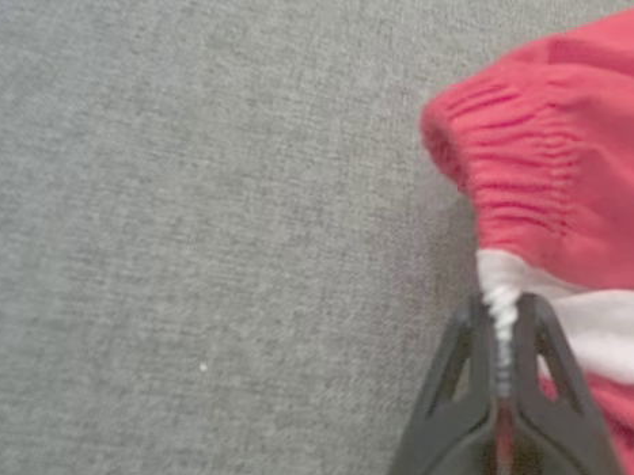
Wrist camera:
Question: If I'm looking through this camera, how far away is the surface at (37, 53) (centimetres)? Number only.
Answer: 15

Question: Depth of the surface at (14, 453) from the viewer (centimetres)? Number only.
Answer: 11

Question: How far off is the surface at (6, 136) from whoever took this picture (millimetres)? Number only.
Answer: 142

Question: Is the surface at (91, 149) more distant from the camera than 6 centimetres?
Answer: yep

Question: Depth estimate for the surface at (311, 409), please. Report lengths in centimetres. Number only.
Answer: 12

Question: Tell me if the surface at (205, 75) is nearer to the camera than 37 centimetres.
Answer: yep

